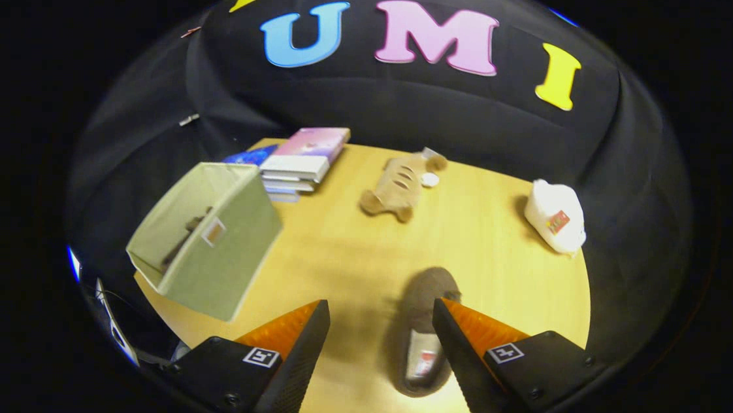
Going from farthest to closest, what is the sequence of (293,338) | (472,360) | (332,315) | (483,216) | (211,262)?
(483,216) > (332,315) > (211,262) > (293,338) > (472,360)

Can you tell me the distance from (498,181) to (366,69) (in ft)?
1.82

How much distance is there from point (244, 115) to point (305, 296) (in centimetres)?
98.1

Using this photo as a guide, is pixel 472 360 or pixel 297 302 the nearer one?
pixel 472 360

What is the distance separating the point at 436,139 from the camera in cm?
65.4

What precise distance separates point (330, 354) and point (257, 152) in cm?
63.8

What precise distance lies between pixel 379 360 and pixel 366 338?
0.05 m

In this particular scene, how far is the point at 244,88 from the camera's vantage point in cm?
69.2

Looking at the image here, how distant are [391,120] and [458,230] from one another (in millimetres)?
469

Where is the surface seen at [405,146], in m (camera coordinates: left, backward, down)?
(-0.133, -0.717, -0.244)

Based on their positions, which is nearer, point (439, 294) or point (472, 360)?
point (472, 360)

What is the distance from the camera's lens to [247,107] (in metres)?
0.79

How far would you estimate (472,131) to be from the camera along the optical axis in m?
0.58

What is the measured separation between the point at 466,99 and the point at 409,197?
15.89 inches

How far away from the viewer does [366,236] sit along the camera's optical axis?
0.42 metres

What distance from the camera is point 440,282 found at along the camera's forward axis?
27.3cm

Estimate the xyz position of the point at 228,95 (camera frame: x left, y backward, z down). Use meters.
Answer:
(0.679, -0.735, -0.624)

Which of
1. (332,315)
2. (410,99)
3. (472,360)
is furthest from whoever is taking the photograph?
(410,99)

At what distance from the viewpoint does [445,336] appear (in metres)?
0.10

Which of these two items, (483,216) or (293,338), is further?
(483,216)

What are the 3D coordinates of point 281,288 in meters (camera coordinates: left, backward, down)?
(0.156, -0.337, 0.166)

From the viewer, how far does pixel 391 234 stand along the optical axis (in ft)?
1.37

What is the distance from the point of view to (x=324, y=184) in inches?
21.73
